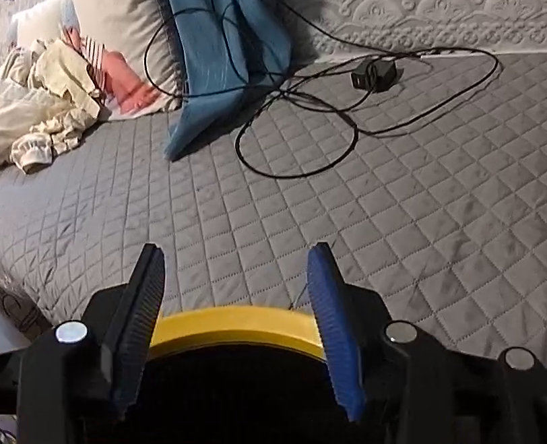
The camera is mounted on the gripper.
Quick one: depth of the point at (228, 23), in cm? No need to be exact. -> 72 cm
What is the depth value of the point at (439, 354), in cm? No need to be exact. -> 8 cm
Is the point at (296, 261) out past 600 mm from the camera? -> No
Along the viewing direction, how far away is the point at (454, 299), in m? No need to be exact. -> 0.34 m
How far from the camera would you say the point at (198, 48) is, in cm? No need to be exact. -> 75 cm
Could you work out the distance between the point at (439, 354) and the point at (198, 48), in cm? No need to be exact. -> 78 cm
